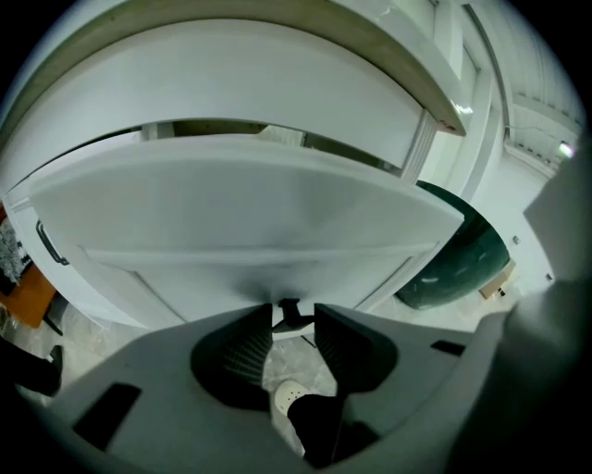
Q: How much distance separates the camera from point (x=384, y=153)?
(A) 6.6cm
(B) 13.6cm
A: B
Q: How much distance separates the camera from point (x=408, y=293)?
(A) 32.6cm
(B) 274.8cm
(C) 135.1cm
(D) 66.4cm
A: D
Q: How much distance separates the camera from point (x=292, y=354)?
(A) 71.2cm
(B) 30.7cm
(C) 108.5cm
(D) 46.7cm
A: D
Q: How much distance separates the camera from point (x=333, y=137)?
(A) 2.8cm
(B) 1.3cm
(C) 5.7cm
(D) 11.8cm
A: D
